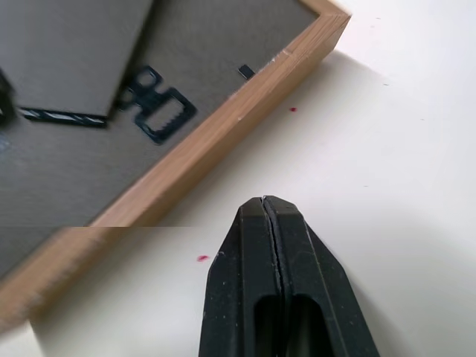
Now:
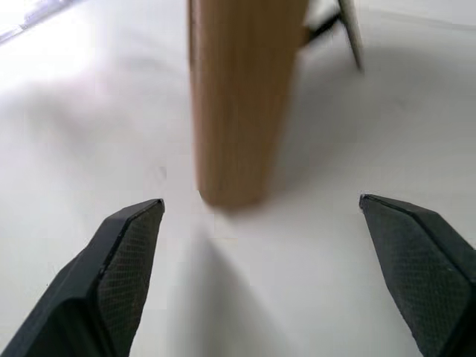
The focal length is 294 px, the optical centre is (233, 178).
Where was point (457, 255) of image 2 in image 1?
on the gripper
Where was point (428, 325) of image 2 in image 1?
on the gripper
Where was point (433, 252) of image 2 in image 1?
on the gripper
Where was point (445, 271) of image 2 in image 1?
on the gripper
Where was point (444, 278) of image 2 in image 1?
on the gripper
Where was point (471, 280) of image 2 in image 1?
on the gripper
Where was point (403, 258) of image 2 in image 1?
on the gripper
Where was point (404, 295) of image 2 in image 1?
on the gripper
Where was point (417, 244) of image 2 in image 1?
on the gripper
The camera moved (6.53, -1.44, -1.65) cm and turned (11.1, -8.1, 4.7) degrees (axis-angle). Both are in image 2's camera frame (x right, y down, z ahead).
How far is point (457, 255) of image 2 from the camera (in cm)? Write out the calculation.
Match in image 1: it moves with the camera, so can't triangulate
Depth ≈ 6.1 cm
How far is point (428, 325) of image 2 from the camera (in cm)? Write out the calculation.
Match in image 1: it moves with the camera, so can't triangulate
Depth ≈ 6.7 cm
